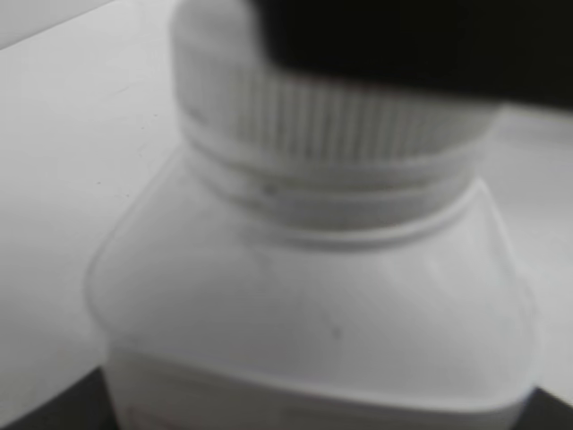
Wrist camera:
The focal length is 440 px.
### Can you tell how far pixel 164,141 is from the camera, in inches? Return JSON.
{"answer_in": 11.0}

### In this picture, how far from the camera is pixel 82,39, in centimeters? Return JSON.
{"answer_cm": 44.2}

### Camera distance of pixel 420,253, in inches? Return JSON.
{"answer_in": 7.8}

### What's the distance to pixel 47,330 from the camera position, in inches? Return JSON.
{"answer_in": 6.4}

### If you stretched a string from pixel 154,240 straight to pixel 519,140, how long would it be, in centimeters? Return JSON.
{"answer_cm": 24.0}

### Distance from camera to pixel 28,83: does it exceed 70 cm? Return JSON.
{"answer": false}

